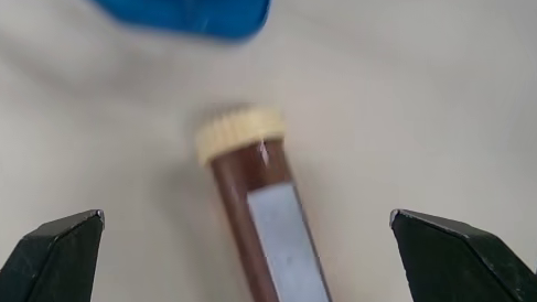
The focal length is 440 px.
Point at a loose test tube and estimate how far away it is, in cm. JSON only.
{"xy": [277, 274], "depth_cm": 15.5}
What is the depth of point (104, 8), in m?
0.19
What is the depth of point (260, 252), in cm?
15.6
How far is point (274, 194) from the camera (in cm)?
15.8
